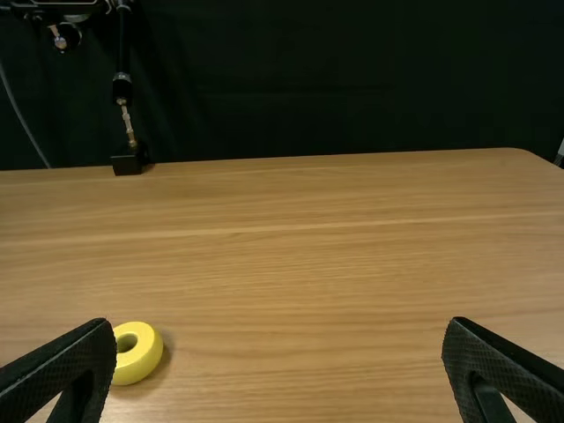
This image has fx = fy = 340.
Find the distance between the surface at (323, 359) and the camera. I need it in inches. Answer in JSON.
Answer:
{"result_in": 10.3}
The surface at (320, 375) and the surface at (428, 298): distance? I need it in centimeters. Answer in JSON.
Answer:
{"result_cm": 13.1}
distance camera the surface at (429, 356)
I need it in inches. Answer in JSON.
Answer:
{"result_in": 10.3}
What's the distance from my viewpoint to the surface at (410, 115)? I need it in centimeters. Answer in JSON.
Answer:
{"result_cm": 69.7}
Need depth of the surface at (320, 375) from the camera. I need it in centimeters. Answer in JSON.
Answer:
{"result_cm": 25.1}
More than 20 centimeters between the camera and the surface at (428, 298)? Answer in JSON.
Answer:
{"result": true}
